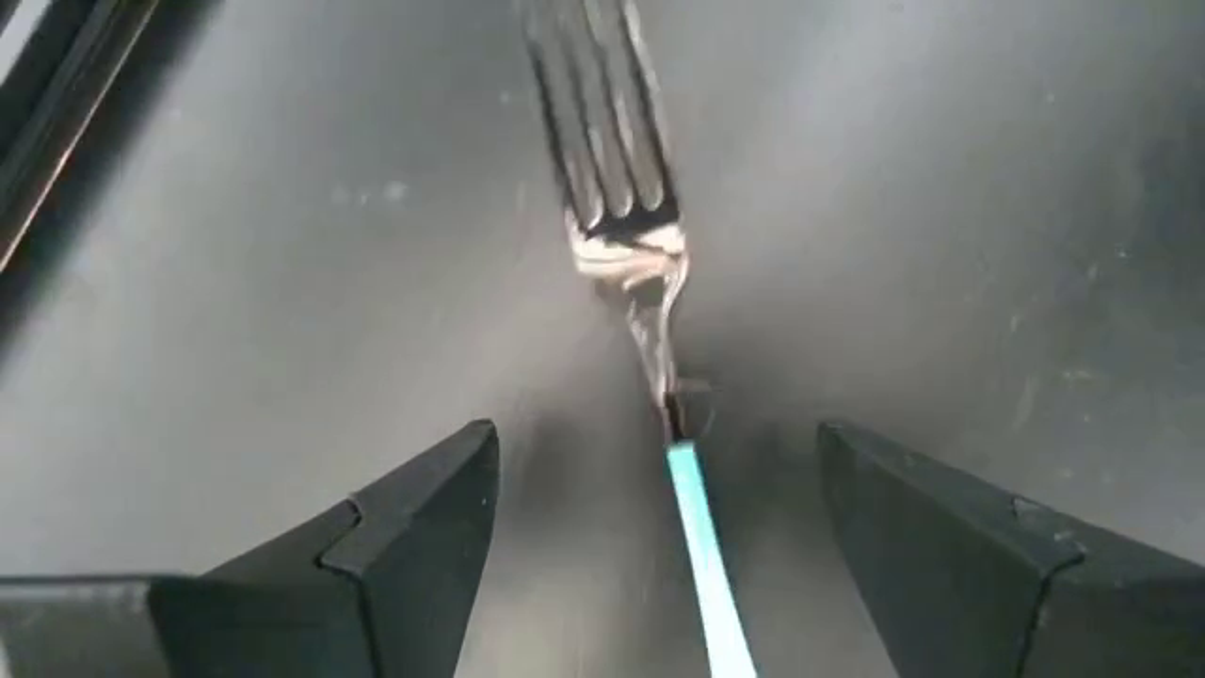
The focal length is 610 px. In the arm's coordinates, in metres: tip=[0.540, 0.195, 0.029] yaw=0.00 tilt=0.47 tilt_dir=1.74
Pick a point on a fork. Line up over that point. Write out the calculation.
Fork: pixel (648, 339)
Where the gripper would land: (663, 449)
Error right in the picture ≈ -0.003 m
Error up in the picture ≈ 0.020 m
Picture right, in the arm's axes = (cos(yaw), sin(yaw)) = (cos(0.00), sin(0.00)) = (1.000, 0.000)
Picture up, in the arm's axes = (-sin(yaw), cos(yaw)) = (0.000, 1.000)
Move = error right × picture right + error up × picture up = -0.003 × (1.000, 0.000) + 0.020 × (0.000, 1.000) = (-0.003, 0.020) m
New position = tip + move = (0.540, 0.195) + (-0.003, 0.020) = (0.537, 0.215) m
Distance to move = √((-0.003)² + 0.020²) = 0.02022 m
Lined up to begin with (within 0.02 m)? 0.02022 ≥ 0.02, so no
